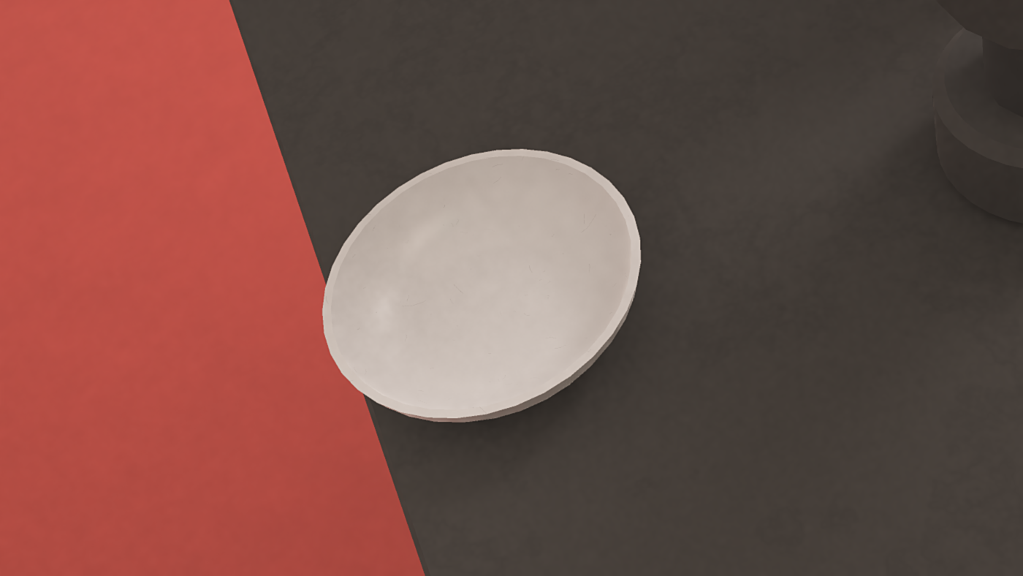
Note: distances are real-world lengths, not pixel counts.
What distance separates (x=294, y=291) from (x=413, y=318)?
3.592 feet

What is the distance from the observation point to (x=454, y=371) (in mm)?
493

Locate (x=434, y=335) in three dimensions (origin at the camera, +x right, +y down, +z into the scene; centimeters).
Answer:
(-2.6, 1.6, 50.5)

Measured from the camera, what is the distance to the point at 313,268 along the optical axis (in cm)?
160.0

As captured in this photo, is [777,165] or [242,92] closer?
[777,165]

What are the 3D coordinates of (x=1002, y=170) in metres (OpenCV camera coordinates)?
(0.150, -0.036, 0.450)

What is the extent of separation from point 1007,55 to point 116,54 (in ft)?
5.410

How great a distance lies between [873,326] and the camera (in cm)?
46.3

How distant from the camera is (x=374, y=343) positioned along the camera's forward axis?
0.501 metres

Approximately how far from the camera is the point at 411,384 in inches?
19.26

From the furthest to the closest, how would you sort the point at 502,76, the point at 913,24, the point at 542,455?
the point at 502,76, the point at 913,24, the point at 542,455

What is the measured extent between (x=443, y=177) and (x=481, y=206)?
0.017 metres

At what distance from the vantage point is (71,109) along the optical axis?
1.884 metres

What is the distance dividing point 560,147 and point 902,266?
0.452 feet

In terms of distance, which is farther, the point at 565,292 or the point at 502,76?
the point at 502,76

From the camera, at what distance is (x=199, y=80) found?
1.846 meters

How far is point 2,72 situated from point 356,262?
161.5cm

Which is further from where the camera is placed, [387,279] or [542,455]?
[387,279]

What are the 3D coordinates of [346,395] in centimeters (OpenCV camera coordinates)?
(-16.6, 10.8, 148.3)

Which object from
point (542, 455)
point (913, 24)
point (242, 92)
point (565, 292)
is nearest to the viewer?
point (542, 455)

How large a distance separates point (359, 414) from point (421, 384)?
0.986 meters

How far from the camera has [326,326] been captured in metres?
0.491

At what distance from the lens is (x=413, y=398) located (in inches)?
18.95
